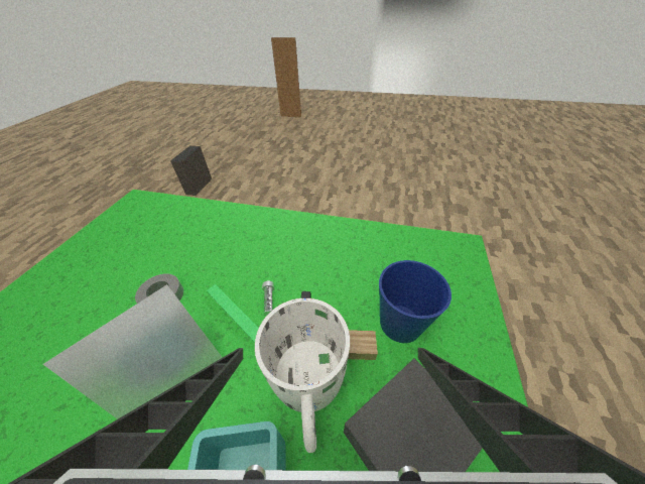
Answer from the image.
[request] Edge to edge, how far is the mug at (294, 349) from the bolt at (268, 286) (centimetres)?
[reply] 5.1
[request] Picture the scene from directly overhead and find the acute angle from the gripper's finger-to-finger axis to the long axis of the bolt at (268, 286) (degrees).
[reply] 81
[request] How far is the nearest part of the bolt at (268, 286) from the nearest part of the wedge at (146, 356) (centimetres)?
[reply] 7.5
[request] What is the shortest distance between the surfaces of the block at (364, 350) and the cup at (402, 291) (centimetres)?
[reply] 1.4
